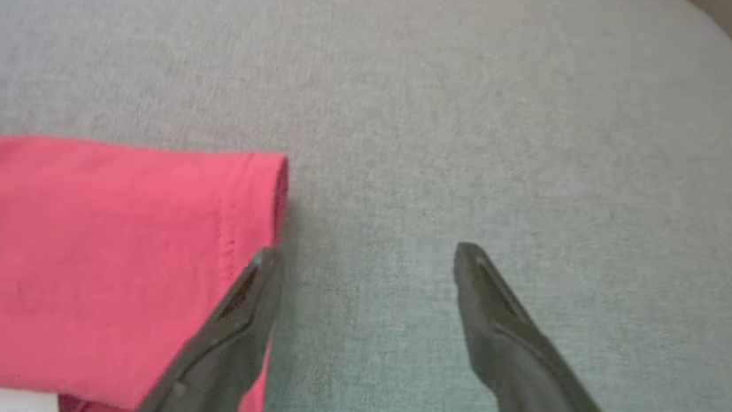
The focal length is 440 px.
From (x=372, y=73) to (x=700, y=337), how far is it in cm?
18.8

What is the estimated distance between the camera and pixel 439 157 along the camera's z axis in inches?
8.00

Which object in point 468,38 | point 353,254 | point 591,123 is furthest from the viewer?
point 468,38

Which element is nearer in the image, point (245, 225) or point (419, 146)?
point (245, 225)

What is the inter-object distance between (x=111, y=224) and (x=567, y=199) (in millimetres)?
184

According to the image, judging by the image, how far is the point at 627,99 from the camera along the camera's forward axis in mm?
241

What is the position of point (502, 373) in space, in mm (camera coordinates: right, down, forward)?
(25, 30, 78)

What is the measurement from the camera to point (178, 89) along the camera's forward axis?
0.685ft

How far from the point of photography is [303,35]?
23.9 cm

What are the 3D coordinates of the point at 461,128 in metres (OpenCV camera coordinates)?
(0.046, -0.037, 0.214)

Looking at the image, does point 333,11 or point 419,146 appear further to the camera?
point 333,11

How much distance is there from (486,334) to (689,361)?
0.457ft

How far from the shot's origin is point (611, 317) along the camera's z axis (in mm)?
172

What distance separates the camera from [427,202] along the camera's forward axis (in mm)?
190

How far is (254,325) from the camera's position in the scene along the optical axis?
0.276 ft

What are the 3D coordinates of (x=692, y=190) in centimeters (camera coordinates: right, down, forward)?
(15.9, -0.7, 21.1)

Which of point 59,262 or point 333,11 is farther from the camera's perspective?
point 333,11

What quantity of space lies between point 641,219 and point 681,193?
3.1 centimetres

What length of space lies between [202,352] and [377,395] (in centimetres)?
9.1

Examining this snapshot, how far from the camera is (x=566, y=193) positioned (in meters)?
0.201

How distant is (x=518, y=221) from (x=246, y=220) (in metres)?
0.116

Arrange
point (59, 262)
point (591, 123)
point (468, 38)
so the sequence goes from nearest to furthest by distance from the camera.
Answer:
point (59, 262) → point (591, 123) → point (468, 38)

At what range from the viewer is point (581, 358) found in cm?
16.3
